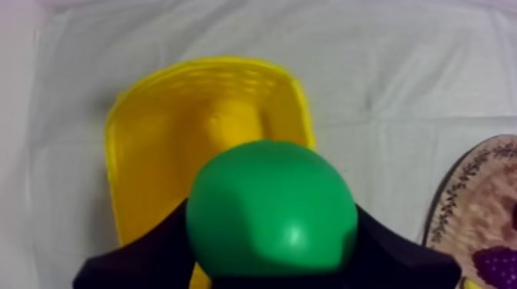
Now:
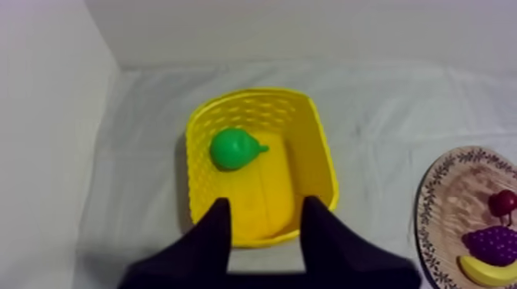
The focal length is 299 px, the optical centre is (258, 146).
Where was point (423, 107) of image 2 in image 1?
[461, 68]
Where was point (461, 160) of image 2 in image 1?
[496, 155]
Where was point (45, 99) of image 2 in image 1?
out of view
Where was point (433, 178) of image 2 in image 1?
[458, 180]
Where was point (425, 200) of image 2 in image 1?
[442, 210]
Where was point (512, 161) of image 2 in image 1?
out of view
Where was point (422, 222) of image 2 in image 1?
[433, 239]
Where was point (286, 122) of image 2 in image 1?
[261, 94]
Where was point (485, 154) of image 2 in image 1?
out of view
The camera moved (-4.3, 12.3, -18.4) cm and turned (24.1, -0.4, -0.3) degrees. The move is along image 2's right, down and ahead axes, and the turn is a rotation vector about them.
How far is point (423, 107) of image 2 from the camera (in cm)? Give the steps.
In image 1: (461, 68)
Lens distortion: too large to triangulate
Depth ~ 55.7 cm
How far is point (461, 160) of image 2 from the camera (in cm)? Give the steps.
In image 1: (496, 155)
Lens distortion: too large to triangulate
Depth ~ 48.4 cm
